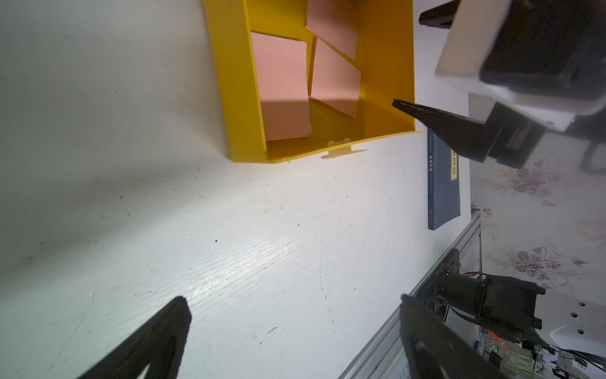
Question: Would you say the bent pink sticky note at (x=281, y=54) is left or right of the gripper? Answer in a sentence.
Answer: The lateral correction needed for the bent pink sticky note at (x=281, y=54) is to the left.

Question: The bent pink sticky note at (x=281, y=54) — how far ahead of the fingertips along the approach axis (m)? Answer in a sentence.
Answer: To be level with the bent pink sticky note at (x=281, y=54), the gripper must still advance 0.154 metres.

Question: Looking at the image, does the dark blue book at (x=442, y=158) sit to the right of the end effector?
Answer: yes

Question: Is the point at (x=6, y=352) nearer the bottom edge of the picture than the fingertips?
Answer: Yes.

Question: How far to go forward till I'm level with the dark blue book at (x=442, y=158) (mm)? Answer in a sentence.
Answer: Measured along the approach axis, the fingertips are short of the dark blue book at (x=442, y=158) by 330 millimetres.

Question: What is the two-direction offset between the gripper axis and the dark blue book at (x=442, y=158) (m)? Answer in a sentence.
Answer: Move the gripper 0.280 metres to the right and 0.052 metres down.

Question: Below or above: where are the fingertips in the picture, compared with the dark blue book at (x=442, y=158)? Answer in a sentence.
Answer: The fingertips appear below the dark blue book at (x=442, y=158) in the picture.

